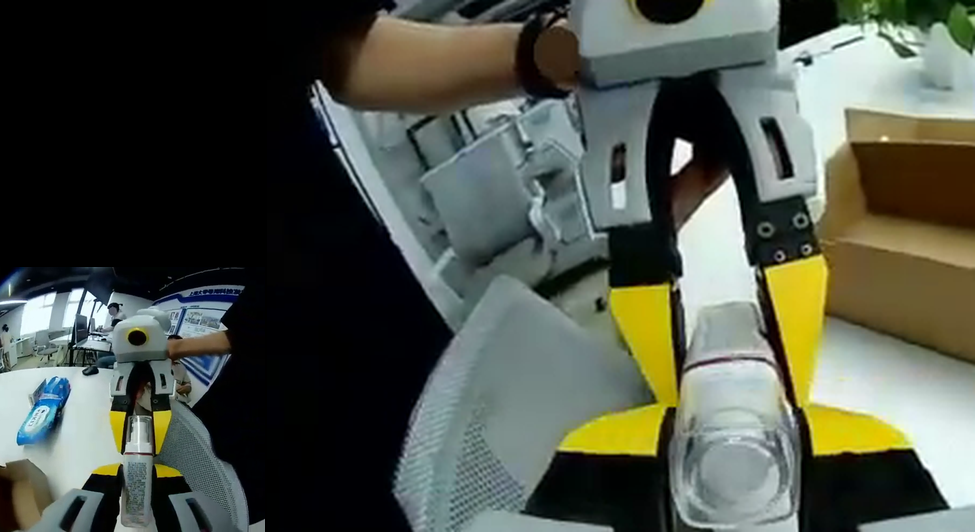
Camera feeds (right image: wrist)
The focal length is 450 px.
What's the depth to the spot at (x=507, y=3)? 3.07 m.
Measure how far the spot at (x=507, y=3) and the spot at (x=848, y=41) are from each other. 2.82 m.
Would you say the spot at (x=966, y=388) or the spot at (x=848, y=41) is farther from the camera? The spot at (x=848, y=41).
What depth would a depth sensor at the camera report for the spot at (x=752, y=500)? 0.08 m.
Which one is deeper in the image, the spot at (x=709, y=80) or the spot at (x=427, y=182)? The spot at (x=427, y=182).
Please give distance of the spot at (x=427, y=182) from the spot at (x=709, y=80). 2.38 m.
